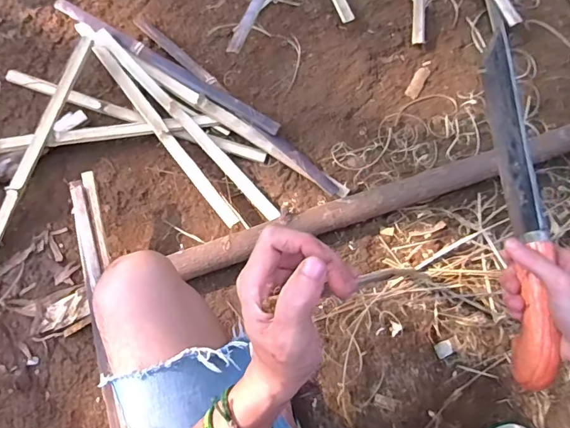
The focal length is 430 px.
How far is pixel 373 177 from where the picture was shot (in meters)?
0.966

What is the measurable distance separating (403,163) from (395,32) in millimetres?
350

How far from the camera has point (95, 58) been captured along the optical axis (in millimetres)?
1055

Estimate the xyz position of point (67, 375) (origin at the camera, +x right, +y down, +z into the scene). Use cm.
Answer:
(-43.0, 31.9, 84.7)

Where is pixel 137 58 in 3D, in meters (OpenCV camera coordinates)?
(-0.345, -0.364, 1.028)

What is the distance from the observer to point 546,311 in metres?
0.408

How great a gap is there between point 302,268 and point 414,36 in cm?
96.9

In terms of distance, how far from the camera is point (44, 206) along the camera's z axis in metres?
0.955

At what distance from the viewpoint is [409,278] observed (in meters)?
0.879

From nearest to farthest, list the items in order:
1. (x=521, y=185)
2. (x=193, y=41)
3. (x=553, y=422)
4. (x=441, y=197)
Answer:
(x=521, y=185), (x=553, y=422), (x=441, y=197), (x=193, y=41)

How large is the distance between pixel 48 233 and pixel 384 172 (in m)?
0.745

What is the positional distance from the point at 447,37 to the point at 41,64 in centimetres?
99.3

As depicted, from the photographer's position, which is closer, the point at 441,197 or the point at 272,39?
the point at 441,197

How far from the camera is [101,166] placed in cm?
98.6

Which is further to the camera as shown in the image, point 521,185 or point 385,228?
point 385,228

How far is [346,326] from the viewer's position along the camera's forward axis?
84.2cm

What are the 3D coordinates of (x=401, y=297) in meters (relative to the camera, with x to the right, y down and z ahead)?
(0.233, 0.167, 0.863)

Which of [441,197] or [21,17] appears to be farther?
[21,17]

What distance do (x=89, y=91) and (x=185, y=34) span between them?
0.272m

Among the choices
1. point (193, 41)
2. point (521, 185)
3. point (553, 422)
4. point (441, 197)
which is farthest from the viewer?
point (193, 41)

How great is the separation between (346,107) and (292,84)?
14.1 cm

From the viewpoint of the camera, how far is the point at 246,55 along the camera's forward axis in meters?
1.063

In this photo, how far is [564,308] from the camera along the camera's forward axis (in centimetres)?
38.1
